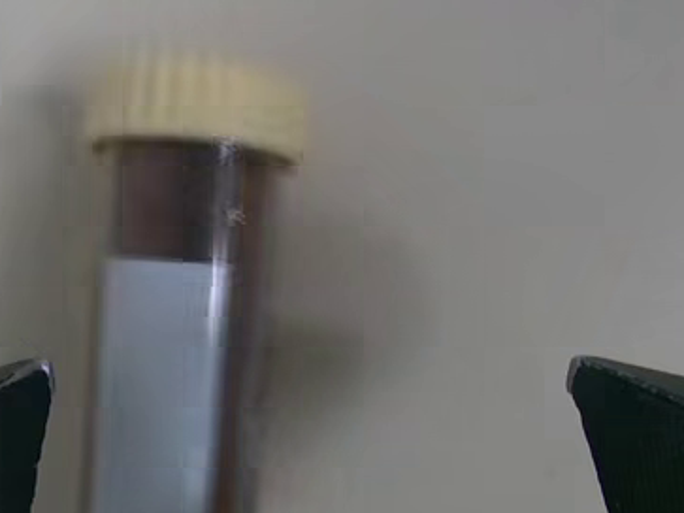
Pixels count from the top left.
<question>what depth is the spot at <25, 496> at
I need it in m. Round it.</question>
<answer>Roughly 0.09 meters.</answer>
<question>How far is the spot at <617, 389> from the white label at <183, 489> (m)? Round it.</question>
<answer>Roughly 0.06 meters.</answer>
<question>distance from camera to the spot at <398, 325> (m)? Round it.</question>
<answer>Roughly 0.14 meters.</answer>
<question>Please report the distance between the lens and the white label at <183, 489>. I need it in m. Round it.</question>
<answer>Roughly 0.11 meters.</answer>
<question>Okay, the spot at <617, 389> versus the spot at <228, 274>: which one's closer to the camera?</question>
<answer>The spot at <617, 389>.</answer>
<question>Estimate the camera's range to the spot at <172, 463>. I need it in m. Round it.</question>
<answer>Roughly 0.11 meters.</answer>
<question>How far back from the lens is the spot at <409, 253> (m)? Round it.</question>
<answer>Roughly 0.14 meters.</answer>
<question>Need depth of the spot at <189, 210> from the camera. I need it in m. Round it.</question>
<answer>Roughly 0.11 meters.</answer>
